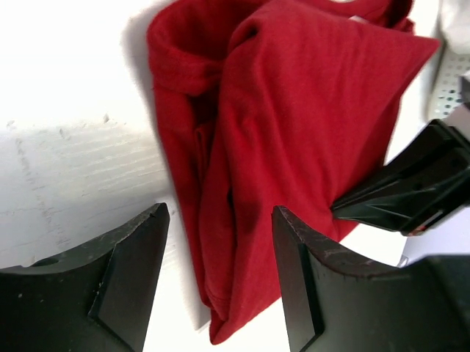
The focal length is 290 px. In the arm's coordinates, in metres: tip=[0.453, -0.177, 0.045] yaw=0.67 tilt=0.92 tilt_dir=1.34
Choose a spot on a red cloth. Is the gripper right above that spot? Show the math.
Red cloth: at (277, 92)
Going straight down, the gripper lands at: (211, 207)
Error right in the image ≈ 0.026 m
Error up in the image ≈ 0.059 m
Image right, in the arm's axes = (cos(yaw), sin(yaw)) = (cos(0.67), sin(0.67)) = (0.784, 0.621)
Image up, in the arm's axes = (-sin(yaw), cos(yaw)) = (-0.621, 0.784)
Move = error right × image right + error up × image up = 0.026 × (0.784, 0.621) + 0.059 × (-0.621, 0.784) = (-0.016, 0.062) m
New position = tip + move = (0.453, -0.177) + (-0.016, 0.062) = (0.437, -0.115) m
Distance to move = √((-0.016)² + 0.062²) = 0.064 m
Lined up (within 0.02 m)? 0.064 ≥ 0.02, so no
